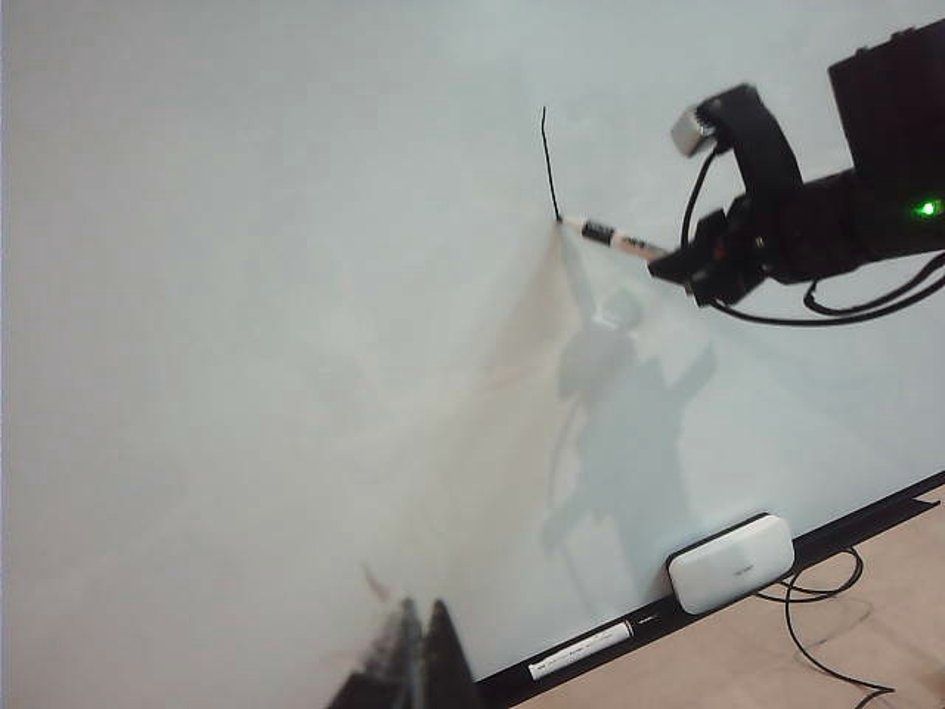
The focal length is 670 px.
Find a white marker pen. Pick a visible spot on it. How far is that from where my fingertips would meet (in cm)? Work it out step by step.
Where the fingertips would meet: at (419, 625), depth: about 9.5 cm
White marker pen: at (614, 634), depth: about 65.7 cm
Ahead = object depth - fingertip depth = 65.7 - 9.5 = 56.2 cm
Right of the fingertips: about 13.6 cm
Down from the fingertips: about 23.4 cm
Straight-line distance = sqrt(ahead^2 + right^2 + down^2) = sqrt(56.2^2 + 13.6^2 + 23.4^2) = 62.4 cm
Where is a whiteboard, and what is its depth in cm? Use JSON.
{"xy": [322, 377], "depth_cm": 54.4}
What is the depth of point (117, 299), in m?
0.492
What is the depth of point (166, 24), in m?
0.462
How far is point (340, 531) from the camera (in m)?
0.576
